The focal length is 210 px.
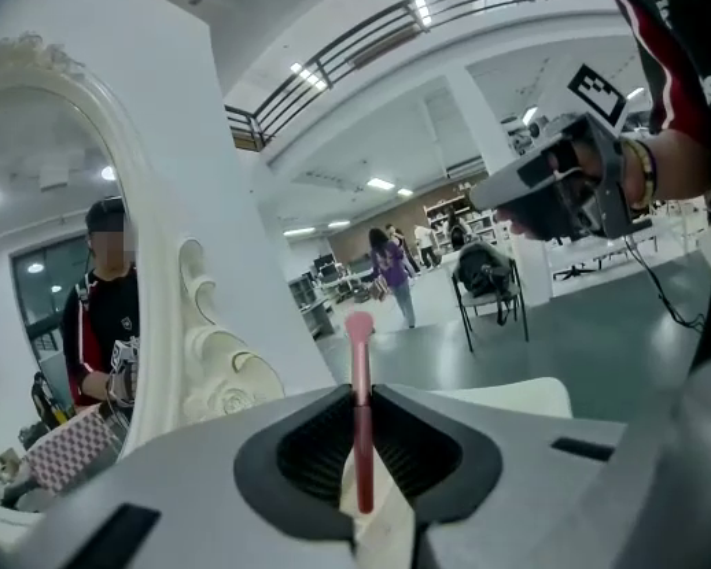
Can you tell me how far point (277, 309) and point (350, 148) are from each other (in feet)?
10.032

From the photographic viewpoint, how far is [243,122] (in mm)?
2314

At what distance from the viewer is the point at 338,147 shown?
2.444 metres

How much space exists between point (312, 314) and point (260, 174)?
95.66 inches

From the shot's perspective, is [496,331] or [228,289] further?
[496,331]

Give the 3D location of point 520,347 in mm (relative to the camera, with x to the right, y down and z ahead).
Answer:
(1285, 491, 1316)

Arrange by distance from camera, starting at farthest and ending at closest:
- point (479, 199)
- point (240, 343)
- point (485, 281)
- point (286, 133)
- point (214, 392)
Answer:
1. point (286, 133)
2. point (485, 281)
3. point (240, 343)
4. point (214, 392)
5. point (479, 199)

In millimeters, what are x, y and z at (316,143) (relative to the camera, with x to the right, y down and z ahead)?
(-462, -1668, 2140)

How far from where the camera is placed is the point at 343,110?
1.848 m

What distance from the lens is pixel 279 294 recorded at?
40.4 cm

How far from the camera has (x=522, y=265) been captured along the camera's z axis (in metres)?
1.654

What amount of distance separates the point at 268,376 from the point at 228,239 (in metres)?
0.242

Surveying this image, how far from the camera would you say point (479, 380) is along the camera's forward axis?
49.44 inches

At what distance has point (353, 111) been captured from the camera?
1825mm

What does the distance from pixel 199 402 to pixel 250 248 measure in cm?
27.3

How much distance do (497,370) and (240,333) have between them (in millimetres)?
1625

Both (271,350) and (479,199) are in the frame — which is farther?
(271,350)

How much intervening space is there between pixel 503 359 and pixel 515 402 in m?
1.399

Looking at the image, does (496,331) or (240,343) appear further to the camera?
(496,331)

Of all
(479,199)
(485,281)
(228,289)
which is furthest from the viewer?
(485,281)

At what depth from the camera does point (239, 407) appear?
222mm

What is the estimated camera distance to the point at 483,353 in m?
1.489

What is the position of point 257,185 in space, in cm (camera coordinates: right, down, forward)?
(-134.4, -135.6, 252.6)
